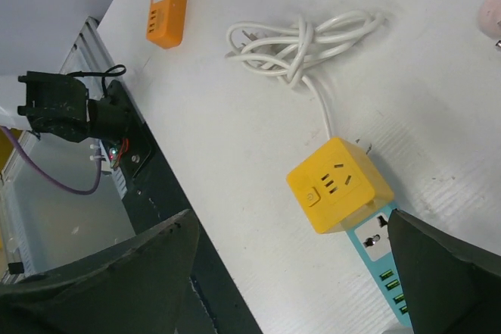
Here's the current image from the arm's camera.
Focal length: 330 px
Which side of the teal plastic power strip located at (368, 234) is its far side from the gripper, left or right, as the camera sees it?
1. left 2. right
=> 2. right
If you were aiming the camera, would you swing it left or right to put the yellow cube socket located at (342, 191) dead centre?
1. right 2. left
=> 1. right
